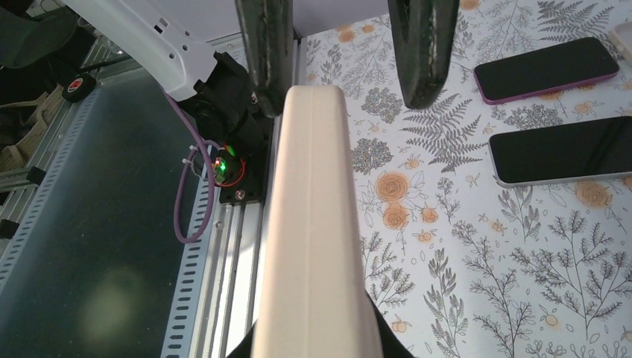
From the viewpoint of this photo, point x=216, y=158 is 19.2 in away.
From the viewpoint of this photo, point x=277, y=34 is 2.7 in away.
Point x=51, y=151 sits 26.6 in from the camera.
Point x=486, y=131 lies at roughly 15.7 in from the camera.
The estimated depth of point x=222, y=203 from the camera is 18.0 in.
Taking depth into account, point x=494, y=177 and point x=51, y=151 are 32.8 in apart.
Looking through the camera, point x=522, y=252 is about 12.6 in away.
